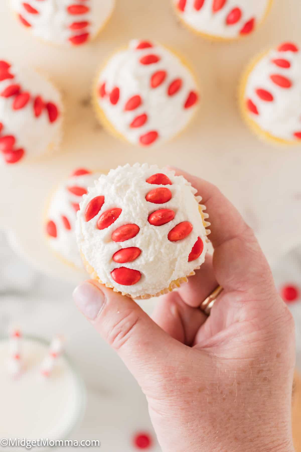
<question>need width of the cupcake @ (142, 231)</question>
<answer>Something like 64 millimetres.</answer>
<question>Do you know how wide the red candy @ (126, 276) is?</question>
<answer>Roughly 9 millimetres.</answer>
<question>Say which is more distant from the camera: the gold ring or the cupcake @ (142, 231).</question>
<answer>Probably the gold ring.</answer>
<question>What's the real length of the red candy @ (126, 276), longest dimension?</question>
<answer>Probably 14 millimetres.</answer>
<question>How far is the red candy @ (126, 276) from where the picture was taken?</question>
<answer>319 millimetres or so.</answer>
